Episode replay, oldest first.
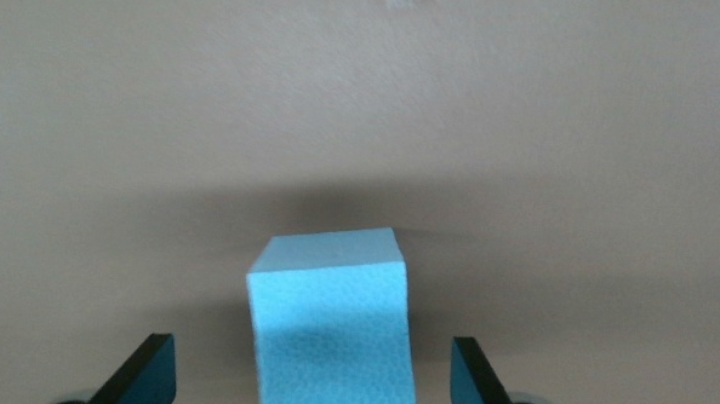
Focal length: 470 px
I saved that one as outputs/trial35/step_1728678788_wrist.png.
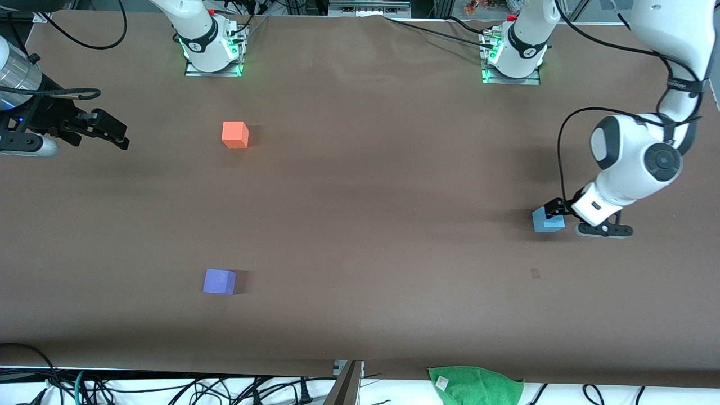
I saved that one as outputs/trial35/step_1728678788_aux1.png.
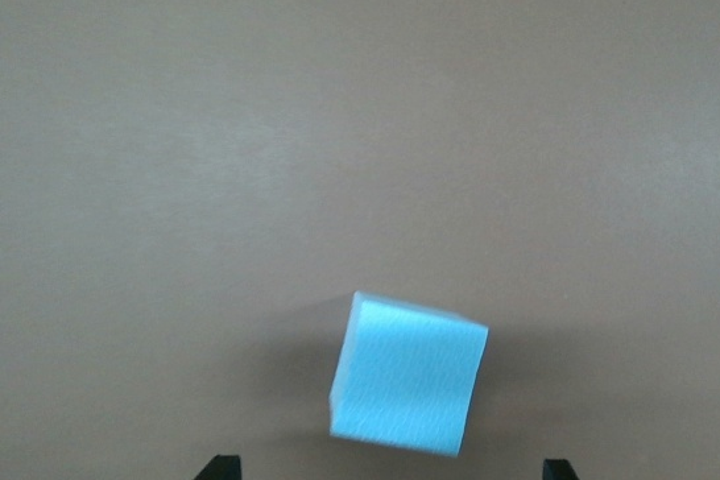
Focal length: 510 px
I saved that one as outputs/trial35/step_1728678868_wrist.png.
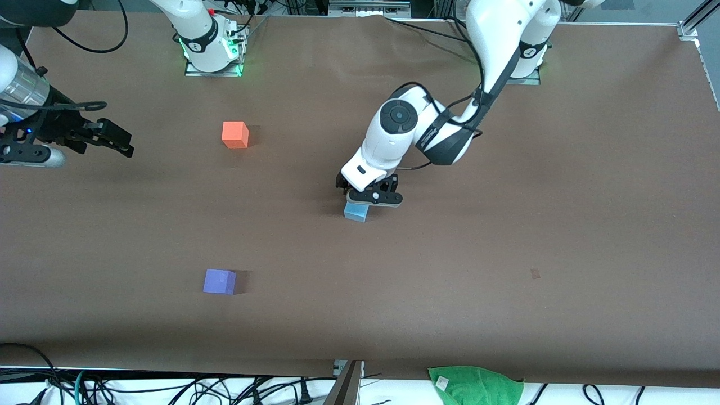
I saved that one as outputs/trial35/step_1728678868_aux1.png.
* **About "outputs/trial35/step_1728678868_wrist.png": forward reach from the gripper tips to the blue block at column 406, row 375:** 5.0cm
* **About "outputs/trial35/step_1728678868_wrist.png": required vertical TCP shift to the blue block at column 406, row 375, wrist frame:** up by 1.6cm
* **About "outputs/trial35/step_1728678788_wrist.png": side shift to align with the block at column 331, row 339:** right by 0.6cm
